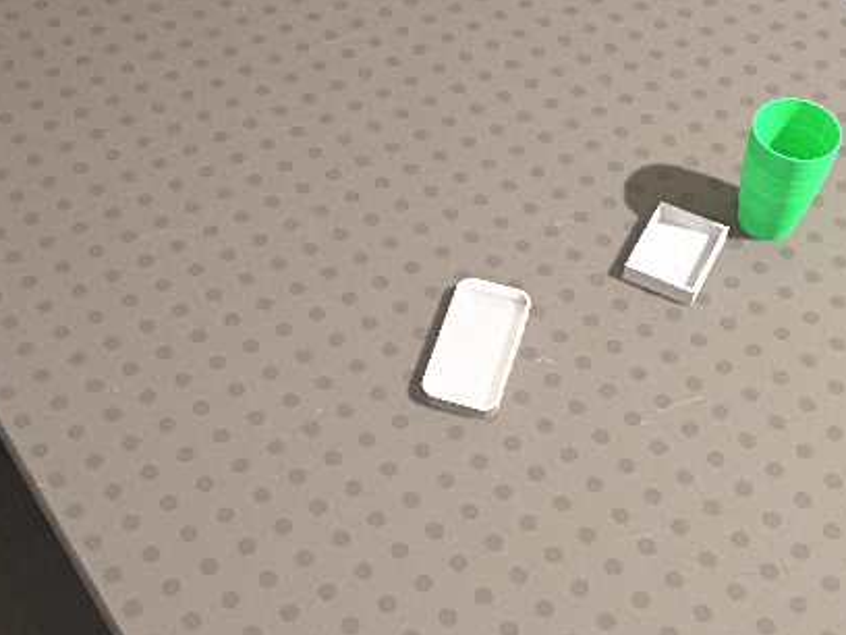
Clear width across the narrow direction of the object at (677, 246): 4.4 cm
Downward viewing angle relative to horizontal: 53°
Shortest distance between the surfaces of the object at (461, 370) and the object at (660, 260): 7.0 cm
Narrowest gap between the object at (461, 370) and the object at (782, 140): 16.5 cm
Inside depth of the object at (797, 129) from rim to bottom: 8.3 cm
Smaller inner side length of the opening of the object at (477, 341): 4.5 cm
